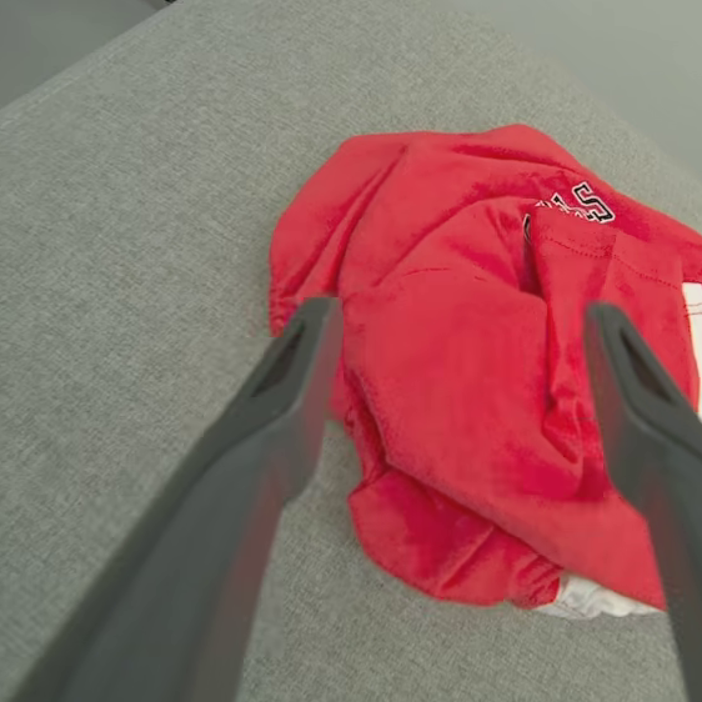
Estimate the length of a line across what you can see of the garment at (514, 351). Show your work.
Physical span ≈ 18.4 cm
Endpoints: (500, 127), (531, 608)
Span in pixels = √((531 - 500)² + (608 - 127)²) = 482 px
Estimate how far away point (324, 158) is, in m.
0.26
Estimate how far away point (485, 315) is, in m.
0.20
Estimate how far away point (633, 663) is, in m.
0.22
